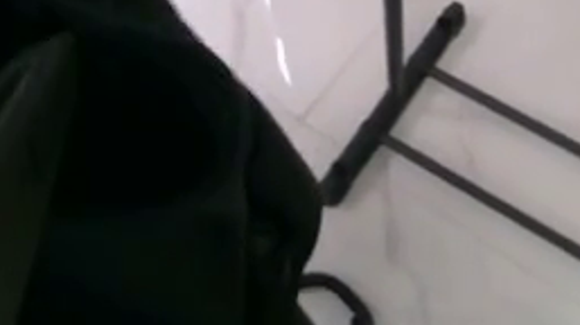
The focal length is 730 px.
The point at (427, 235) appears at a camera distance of 112cm.
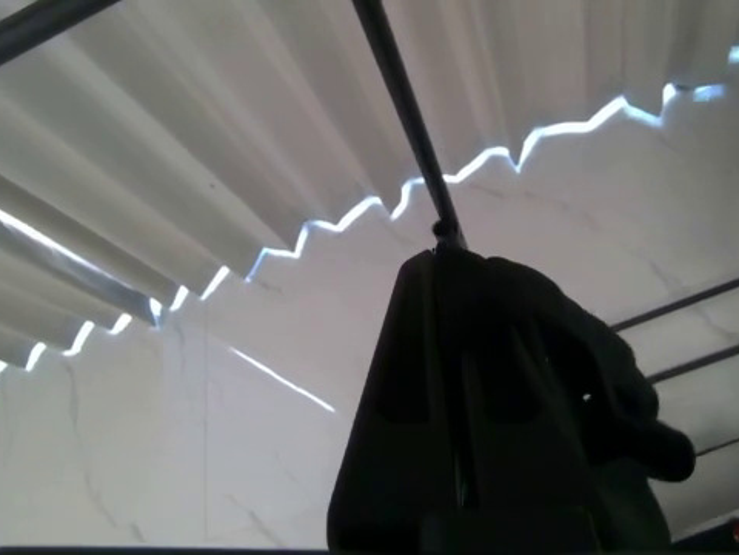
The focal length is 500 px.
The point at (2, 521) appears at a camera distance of 162cm.
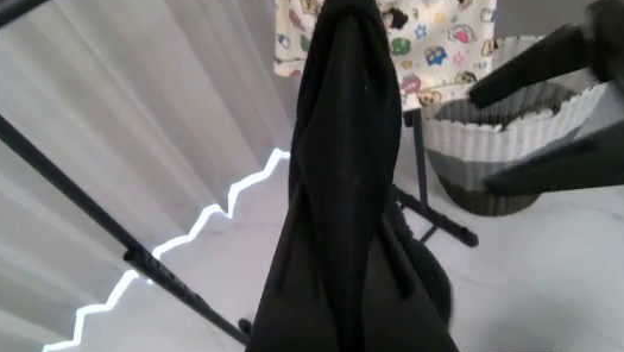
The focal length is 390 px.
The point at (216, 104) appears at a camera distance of 145cm.
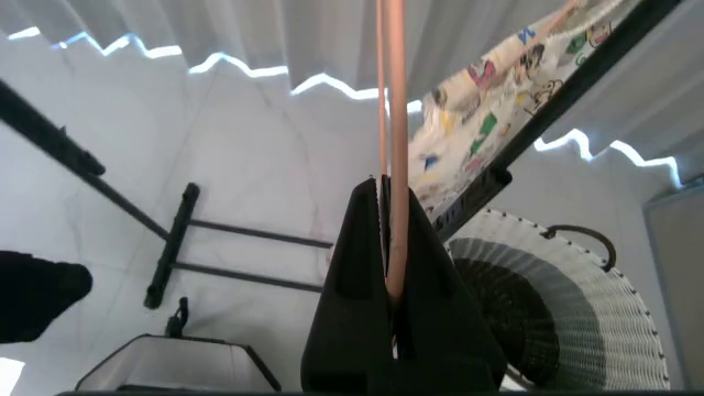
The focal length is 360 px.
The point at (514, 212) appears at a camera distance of 128cm.
